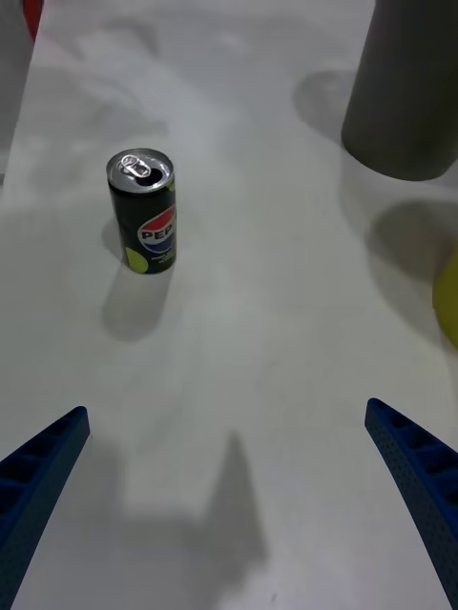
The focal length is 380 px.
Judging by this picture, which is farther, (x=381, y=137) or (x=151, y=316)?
(x=381, y=137)

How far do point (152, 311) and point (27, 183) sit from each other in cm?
21.9

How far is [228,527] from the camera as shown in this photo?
0.247m

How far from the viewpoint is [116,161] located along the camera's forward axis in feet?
0.939

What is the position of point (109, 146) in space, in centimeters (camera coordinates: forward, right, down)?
(45.3, -14.1, -19.7)

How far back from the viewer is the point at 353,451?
286mm

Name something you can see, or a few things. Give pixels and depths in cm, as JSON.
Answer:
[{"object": "can", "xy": [143, 211], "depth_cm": 28.6}]

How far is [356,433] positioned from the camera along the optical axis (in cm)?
29.3

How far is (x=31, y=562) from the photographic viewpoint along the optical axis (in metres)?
0.227

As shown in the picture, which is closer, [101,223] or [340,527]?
[340,527]

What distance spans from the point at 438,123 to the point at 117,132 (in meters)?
0.377

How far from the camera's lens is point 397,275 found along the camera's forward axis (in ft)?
1.274

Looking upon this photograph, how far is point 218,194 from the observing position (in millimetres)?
425

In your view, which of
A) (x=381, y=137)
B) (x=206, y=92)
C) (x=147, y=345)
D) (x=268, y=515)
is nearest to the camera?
(x=268, y=515)

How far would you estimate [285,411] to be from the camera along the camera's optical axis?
29.6 cm

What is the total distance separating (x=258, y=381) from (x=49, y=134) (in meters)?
0.396

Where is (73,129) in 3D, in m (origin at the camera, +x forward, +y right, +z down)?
(0.467, -0.190, -0.225)

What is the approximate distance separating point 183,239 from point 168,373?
5.73 inches
